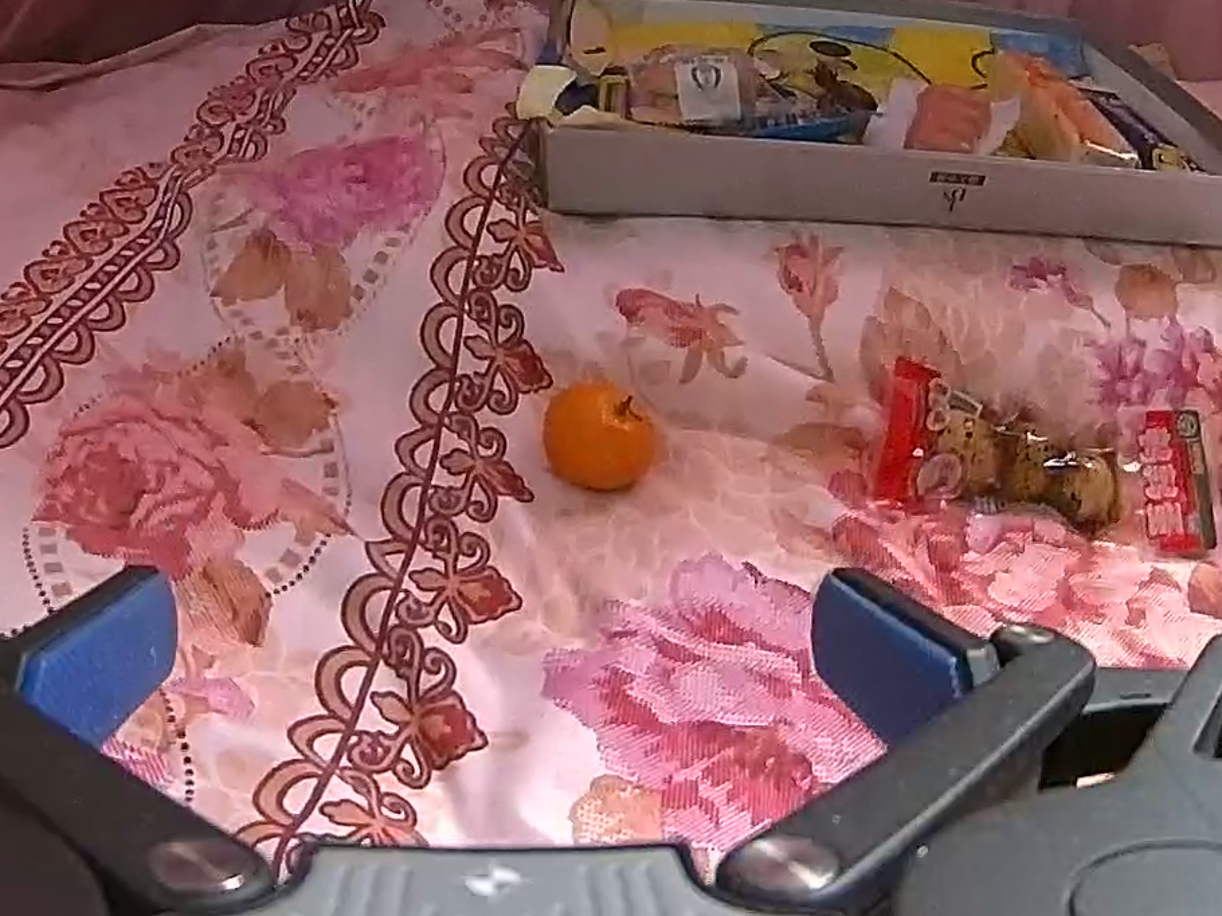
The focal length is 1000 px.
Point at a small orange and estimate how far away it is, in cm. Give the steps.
Pixel: (603, 442)
Edge pixels: (543, 436), (655, 436)
Size in the image = 655 - 543 = 112 px
Physical size ~ 3.8 cm
Distance from the camera = focal length * physical size / size in the image = 1000 * 3.8 / 112 = 33.9 cm
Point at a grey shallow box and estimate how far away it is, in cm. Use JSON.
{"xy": [595, 169], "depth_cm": 39.4}
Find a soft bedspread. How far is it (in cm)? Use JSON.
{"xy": [237, 314], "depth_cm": 38.6}
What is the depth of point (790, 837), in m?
0.063
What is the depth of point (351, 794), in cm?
22.1
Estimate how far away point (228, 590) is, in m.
0.279
